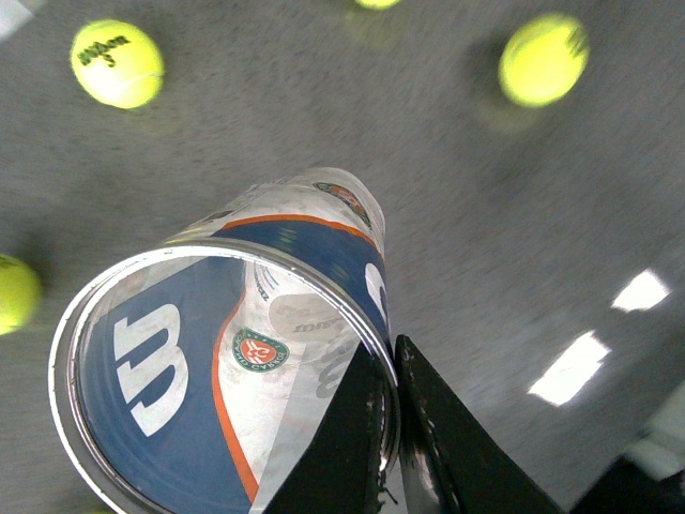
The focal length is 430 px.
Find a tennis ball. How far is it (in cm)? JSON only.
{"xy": [118, 64], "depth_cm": 34.2}
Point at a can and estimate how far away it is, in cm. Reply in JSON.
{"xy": [200, 358], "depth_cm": 14.2}
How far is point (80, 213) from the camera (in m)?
0.388
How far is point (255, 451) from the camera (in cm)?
13.0
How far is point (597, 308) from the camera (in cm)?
38.0
